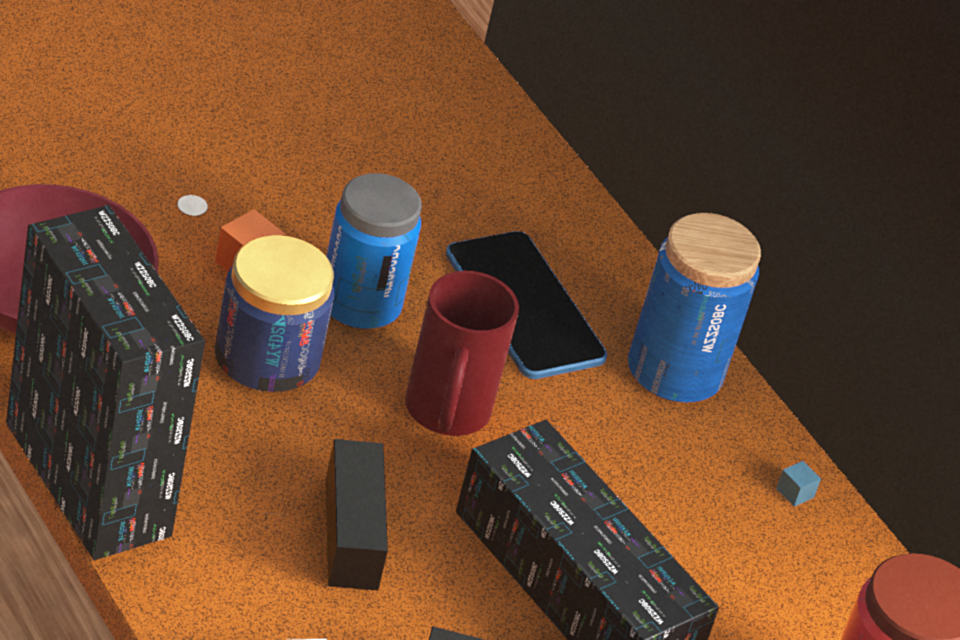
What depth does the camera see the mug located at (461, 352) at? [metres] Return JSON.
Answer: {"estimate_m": 2.24}
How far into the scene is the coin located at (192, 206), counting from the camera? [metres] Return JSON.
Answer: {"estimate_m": 2.44}
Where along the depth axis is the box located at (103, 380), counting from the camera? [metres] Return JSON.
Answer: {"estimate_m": 2.06}
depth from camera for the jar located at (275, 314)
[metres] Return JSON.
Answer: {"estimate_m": 2.25}
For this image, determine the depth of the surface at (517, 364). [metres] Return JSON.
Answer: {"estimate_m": 2.38}
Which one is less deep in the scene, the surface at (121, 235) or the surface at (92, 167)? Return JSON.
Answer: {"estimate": "surface at (121, 235)"}
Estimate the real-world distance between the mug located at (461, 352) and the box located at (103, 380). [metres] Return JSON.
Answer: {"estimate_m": 0.30}
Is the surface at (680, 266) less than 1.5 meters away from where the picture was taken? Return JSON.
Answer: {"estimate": false}
